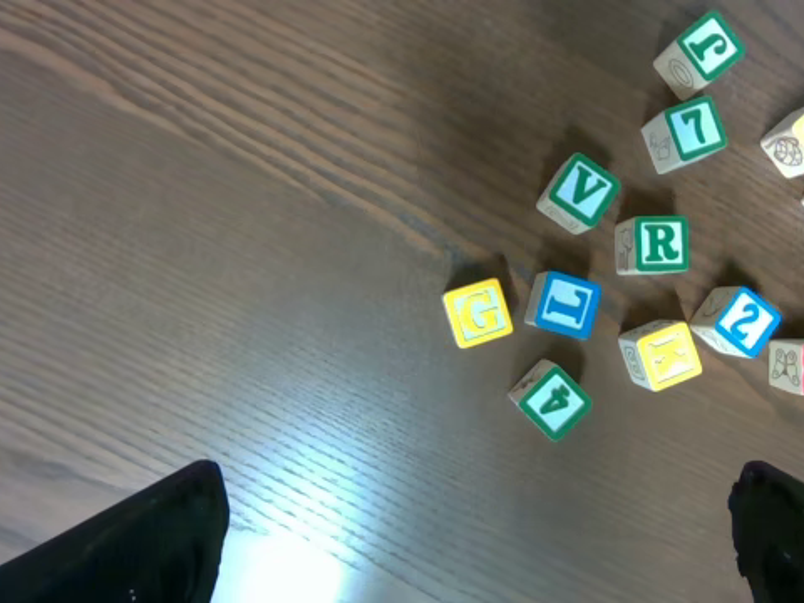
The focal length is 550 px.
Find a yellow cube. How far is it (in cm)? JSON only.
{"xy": [476, 307], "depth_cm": 28.1}
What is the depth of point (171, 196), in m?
0.295
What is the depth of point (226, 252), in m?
0.298
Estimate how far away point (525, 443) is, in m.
0.314
